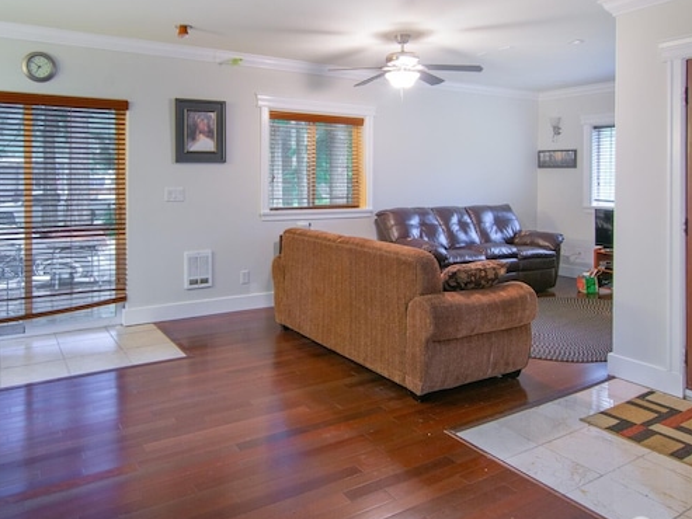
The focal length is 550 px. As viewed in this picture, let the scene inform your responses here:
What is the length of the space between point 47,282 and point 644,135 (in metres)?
4.50

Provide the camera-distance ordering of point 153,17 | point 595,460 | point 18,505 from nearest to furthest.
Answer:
1. point 18,505
2. point 595,460
3. point 153,17

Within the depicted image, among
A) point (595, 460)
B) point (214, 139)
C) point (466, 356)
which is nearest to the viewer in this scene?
point (595, 460)

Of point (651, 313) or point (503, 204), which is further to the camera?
point (503, 204)

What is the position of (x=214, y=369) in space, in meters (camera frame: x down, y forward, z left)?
(0.75, 3.73, 0.90)

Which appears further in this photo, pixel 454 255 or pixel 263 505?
pixel 454 255

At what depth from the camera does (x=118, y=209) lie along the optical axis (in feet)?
15.5

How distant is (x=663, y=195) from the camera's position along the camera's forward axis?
3.44 m

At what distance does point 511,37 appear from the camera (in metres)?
4.70

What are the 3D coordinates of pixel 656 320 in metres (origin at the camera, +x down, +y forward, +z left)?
(0.37, 3.53, -1.89)

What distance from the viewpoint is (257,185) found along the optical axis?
5463 mm

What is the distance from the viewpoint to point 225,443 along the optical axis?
267cm

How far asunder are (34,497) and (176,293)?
2990 millimetres

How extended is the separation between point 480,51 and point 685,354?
3.14 m

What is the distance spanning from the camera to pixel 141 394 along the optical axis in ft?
10.7

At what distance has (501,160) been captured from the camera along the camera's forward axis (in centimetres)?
751

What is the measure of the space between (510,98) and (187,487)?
21.9 feet

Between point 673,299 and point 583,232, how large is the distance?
13.7 feet

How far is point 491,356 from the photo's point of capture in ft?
11.2

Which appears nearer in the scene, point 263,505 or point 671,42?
point 263,505

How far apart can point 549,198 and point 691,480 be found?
19.0 ft

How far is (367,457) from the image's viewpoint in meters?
2.57

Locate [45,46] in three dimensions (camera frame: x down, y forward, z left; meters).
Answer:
(-1.71, 4.27, 2.42)
